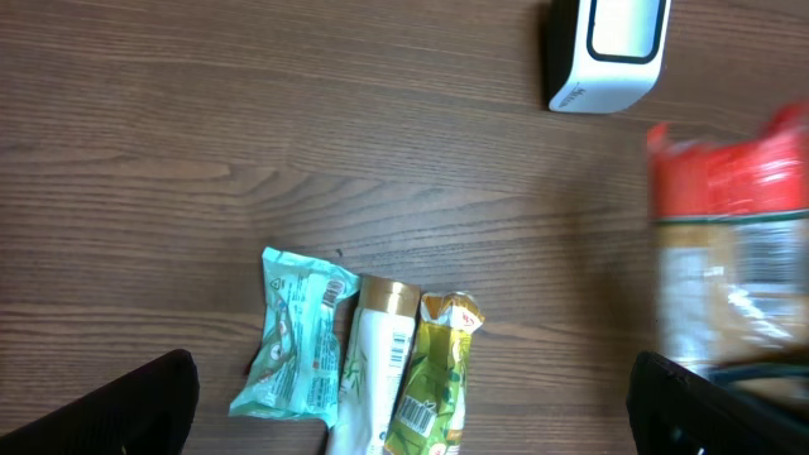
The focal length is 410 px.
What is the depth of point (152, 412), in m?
0.072
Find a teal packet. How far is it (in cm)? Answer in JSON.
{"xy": [293, 379], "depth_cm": 30.5}
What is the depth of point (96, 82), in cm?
33.1
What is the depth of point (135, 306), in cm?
31.9
